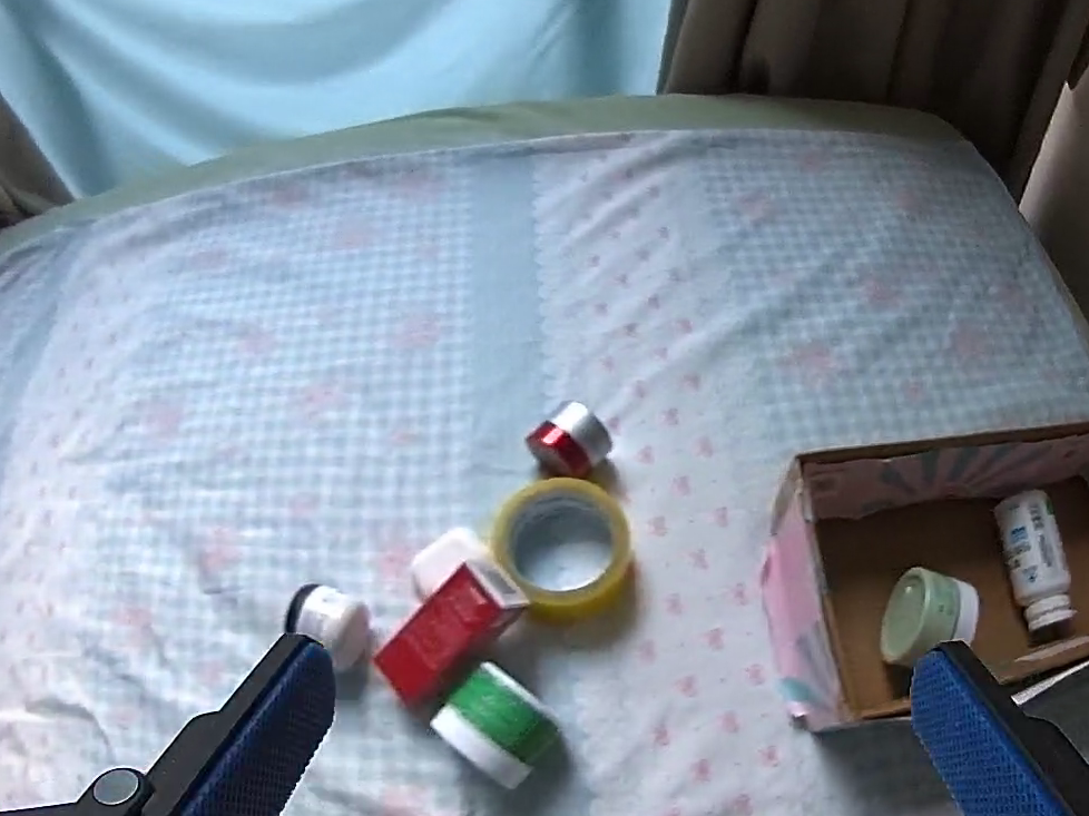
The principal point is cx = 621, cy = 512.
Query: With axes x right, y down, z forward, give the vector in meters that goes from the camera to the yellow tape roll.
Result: (-0.051, 0.039, 0.536)
